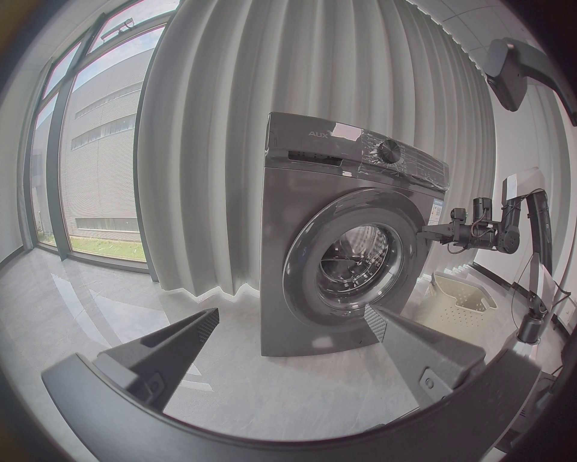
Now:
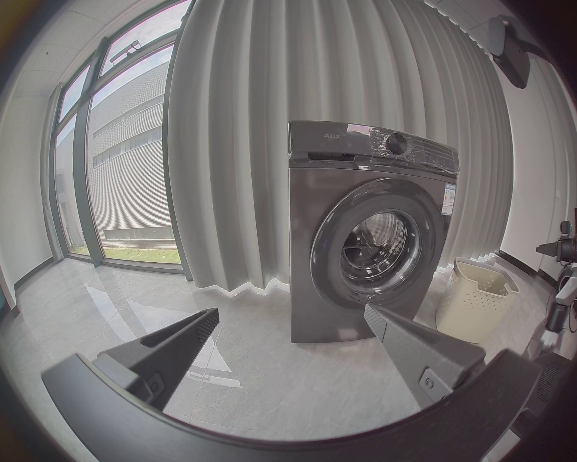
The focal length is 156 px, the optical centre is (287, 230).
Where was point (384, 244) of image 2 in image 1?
[362, 255]
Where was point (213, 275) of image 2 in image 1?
[179, 277]
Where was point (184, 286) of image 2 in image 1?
[149, 288]
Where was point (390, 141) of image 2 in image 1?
[382, 148]
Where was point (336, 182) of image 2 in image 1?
[318, 188]
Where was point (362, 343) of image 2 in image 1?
[336, 357]
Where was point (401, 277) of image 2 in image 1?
[380, 293]
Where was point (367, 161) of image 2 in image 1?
[355, 167]
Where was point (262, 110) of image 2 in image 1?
[246, 102]
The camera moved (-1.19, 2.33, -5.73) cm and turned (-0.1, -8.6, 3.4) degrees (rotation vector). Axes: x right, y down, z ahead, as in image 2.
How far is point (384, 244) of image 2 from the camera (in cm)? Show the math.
In image 1: (362, 255)
Lens distortion: too large to triangulate
Depth by eye ≈ 53.7 cm
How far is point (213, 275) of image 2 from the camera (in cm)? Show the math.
In image 1: (179, 277)
Lens distortion: too large to triangulate
Depth by eye ≈ 96.8 cm
